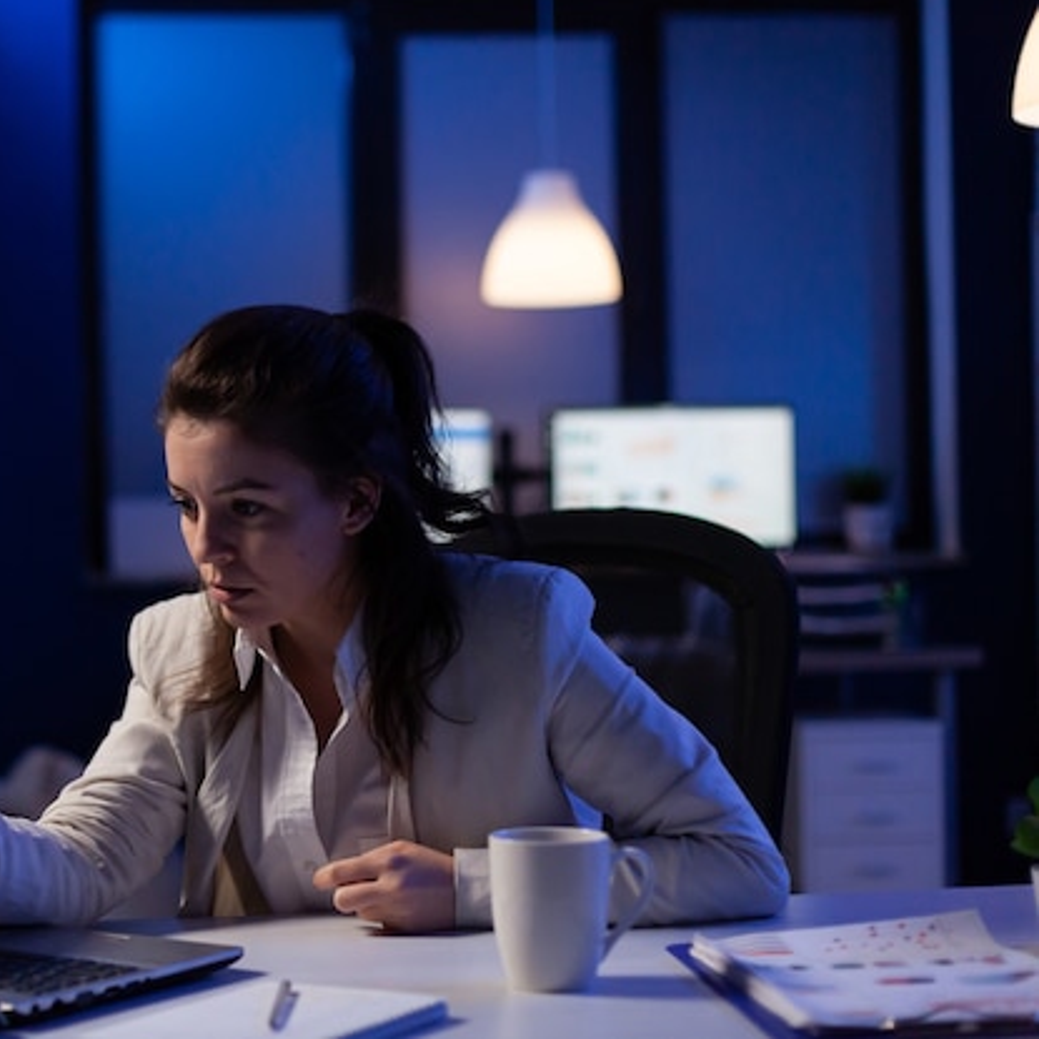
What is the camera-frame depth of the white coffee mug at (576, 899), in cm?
133.2
